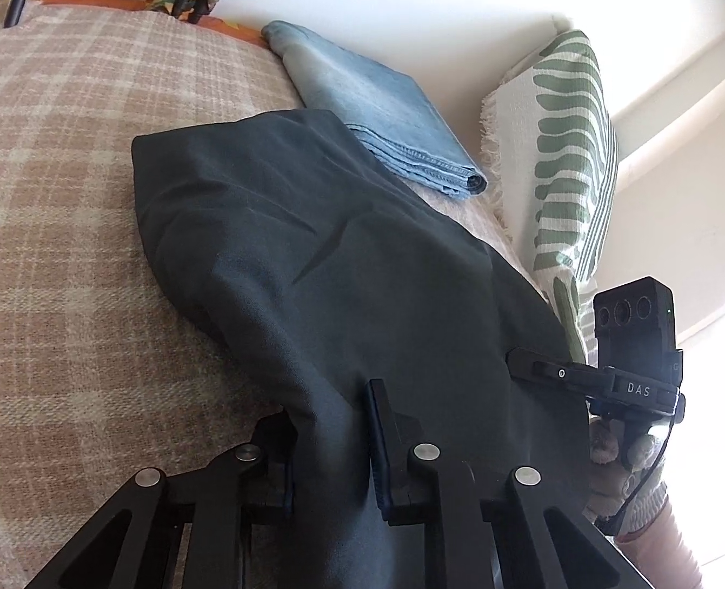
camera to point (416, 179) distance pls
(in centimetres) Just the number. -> 32
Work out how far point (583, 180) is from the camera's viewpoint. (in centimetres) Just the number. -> 48
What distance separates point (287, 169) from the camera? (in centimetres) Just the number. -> 14
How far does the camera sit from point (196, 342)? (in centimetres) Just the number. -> 12
